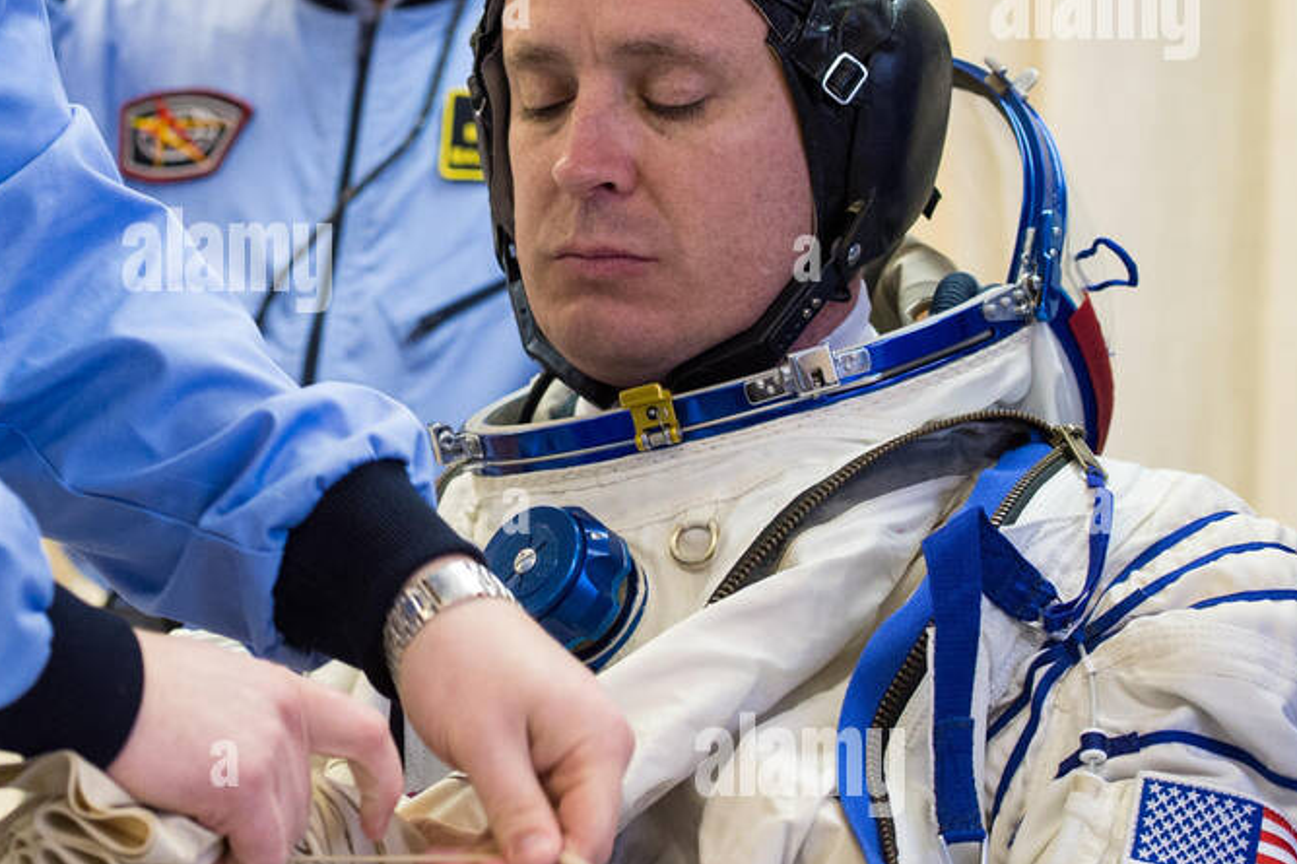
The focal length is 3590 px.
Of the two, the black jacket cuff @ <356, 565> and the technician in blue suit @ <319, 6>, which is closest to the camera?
the black jacket cuff
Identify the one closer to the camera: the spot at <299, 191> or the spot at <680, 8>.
the spot at <680, 8>
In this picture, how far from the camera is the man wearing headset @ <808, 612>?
1.57 m
